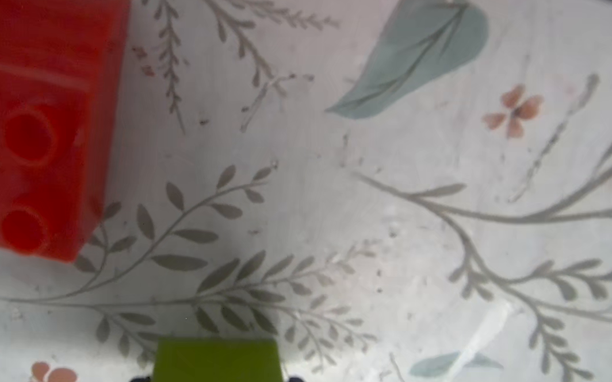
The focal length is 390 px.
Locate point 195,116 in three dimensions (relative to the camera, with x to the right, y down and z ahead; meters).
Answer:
(-0.024, -0.015, 0.080)

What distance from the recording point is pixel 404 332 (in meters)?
0.110

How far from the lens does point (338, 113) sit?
87 mm

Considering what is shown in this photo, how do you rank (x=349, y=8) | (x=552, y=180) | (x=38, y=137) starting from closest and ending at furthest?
(x=38, y=137) < (x=349, y=8) < (x=552, y=180)

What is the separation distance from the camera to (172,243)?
0.290 feet

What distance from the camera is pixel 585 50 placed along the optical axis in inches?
3.71

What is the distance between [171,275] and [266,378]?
0.032 metres

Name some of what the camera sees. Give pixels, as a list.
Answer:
- red brick (13, 108)

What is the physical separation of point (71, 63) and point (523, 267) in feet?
0.364

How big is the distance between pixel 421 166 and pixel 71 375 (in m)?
0.103

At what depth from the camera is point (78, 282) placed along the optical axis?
3.41 inches

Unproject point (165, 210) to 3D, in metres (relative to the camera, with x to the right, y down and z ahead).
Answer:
(-0.033, 0.004, 0.085)

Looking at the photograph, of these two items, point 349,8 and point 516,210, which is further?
point 516,210

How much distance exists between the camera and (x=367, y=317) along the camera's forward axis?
107 mm

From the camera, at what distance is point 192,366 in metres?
0.090

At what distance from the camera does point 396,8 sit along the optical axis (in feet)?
0.271

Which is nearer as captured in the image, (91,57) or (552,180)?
(91,57)

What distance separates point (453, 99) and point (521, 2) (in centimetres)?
2.1
